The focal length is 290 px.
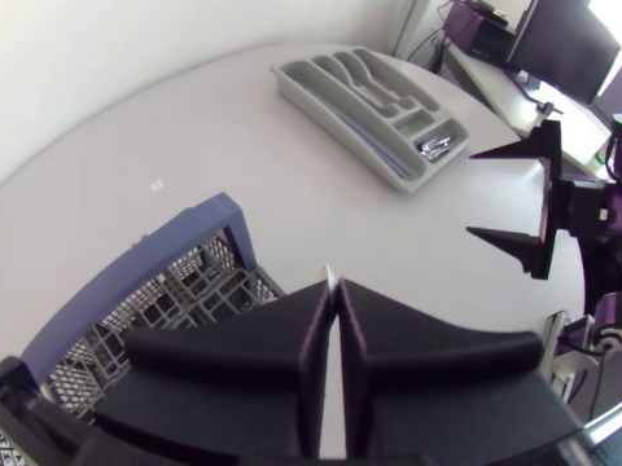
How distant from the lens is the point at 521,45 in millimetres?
709

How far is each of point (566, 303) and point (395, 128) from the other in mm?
487

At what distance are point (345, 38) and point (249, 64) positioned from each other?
1.679ft

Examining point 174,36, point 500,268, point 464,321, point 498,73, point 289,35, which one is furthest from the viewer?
point 498,73

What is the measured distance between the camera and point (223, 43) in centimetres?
57.8

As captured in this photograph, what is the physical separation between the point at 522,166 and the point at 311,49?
0.637 m

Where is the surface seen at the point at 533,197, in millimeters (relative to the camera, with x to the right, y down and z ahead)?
(512, -74, 535)

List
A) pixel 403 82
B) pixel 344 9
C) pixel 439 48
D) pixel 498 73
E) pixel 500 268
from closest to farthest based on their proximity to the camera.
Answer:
1. pixel 500 268
2. pixel 403 82
3. pixel 344 9
4. pixel 498 73
5. pixel 439 48

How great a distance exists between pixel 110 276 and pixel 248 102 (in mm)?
483

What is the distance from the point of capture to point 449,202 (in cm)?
47.0

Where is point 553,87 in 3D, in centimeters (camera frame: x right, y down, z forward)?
(105.5, -62.1, 83.3)

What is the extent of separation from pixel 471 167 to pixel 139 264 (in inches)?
23.65

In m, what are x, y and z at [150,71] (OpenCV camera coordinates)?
(-0.351, -0.333, 0.491)

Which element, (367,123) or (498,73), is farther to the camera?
(498,73)

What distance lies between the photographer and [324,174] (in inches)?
17.79

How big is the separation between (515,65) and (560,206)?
100.8cm

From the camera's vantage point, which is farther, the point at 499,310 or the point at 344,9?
the point at 344,9

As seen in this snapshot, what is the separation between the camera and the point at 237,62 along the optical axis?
589mm

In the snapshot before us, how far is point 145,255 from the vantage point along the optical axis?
0.403 feet

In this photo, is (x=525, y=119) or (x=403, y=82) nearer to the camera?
(x=403, y=82)

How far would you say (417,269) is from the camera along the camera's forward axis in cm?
39.2

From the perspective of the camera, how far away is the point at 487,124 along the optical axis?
653mm

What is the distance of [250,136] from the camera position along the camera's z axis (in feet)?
1.538
